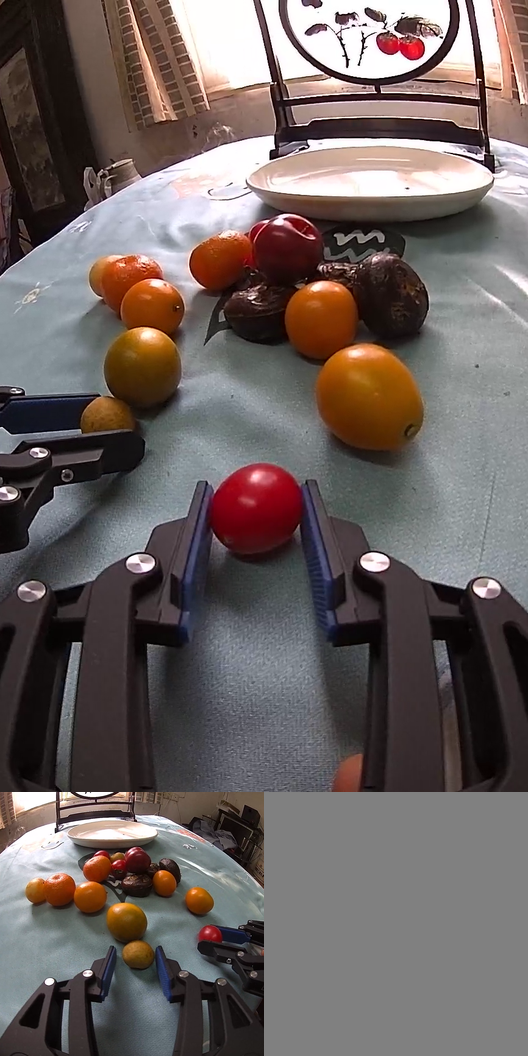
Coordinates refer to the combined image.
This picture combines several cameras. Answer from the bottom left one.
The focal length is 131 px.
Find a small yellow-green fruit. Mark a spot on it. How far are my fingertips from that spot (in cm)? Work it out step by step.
Where the fingertips would meet: pixel (135, 949), depth ~ 13.1 cm
Small yellow-green fruit: pixel (138, 954), depth ~ 10.7 cm
Forward = object depth - fingertip depth = 10.7 - 13.1 = -2.4 cm
Right of the fingertips ~ 0.3 cm
Down from the fingertips ~ -0.2 cm
Distance = sqrt(forward**2 + right**2 + down**2) = sqrt((-2.4)**2 + 0.3**2 + (-0.2)**2) = 2.4 cm
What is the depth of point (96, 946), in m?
0.128
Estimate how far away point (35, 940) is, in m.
0.118
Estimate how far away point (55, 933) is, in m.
0.129
